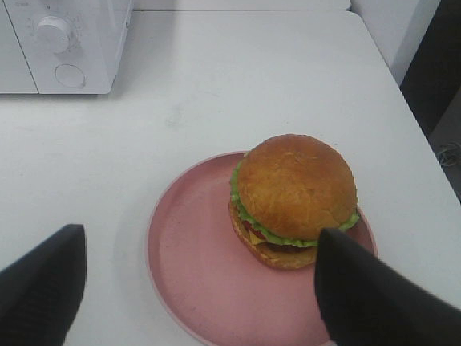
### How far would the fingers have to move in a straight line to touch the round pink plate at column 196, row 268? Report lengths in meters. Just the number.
0.27

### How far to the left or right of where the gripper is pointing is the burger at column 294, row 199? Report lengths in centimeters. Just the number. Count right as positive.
+8

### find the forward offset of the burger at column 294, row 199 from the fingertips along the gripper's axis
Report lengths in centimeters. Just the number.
18

